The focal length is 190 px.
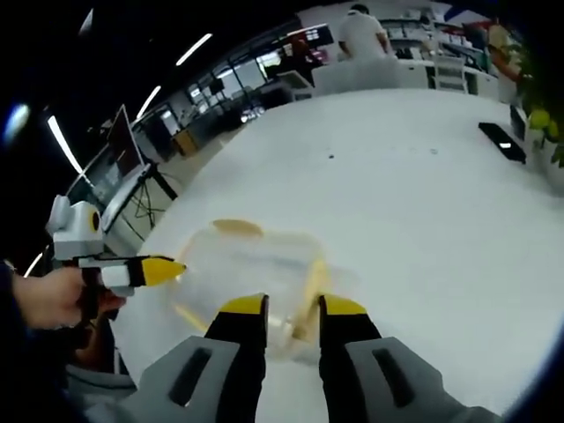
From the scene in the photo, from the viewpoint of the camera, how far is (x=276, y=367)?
14.2 centimetres

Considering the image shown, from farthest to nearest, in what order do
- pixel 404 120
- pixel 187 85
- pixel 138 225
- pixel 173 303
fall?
pixel 187 85
pixel 138 225
pixel 404 120
pixel 173 303

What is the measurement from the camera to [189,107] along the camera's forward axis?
12.897 feet

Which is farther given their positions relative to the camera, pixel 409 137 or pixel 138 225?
pixel 138 225

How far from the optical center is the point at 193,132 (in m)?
4.024

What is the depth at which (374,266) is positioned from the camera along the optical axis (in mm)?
183

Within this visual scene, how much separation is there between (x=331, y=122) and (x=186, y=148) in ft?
15.814

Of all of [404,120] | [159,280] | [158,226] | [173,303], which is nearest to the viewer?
[159,280]

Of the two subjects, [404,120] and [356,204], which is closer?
[356,204]

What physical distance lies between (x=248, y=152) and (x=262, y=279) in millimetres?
432

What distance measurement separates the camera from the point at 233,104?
402.5 centimetres

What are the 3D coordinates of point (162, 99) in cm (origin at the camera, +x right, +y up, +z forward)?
(-350.2, 317.7, 353.0)

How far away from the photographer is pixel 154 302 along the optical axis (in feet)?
0.854

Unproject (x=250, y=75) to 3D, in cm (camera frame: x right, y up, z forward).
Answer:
(-98.8, 353.5, 372.6)

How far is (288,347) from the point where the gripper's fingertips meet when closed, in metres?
0.086

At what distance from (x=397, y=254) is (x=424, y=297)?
60 millimetres

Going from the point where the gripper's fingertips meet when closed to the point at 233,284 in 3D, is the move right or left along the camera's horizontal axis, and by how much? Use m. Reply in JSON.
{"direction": "left", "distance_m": 0.087}

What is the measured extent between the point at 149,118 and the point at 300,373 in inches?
223.83

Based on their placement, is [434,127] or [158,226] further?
[158,226]

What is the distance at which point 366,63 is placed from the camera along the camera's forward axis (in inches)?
23.83

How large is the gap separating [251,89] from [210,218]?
4.819 m

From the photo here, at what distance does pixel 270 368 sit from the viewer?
0.143m

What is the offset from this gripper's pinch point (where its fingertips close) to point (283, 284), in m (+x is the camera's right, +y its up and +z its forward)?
(-0.019, -0.027, 0.083)

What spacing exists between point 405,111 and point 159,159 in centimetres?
511.1

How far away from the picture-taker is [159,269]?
5.88 inches

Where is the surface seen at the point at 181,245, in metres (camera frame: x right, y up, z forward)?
(-0.228, -0.066, 0.347)

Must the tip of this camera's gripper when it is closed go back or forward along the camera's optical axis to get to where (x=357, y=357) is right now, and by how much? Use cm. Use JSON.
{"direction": "back", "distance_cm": 8.0}
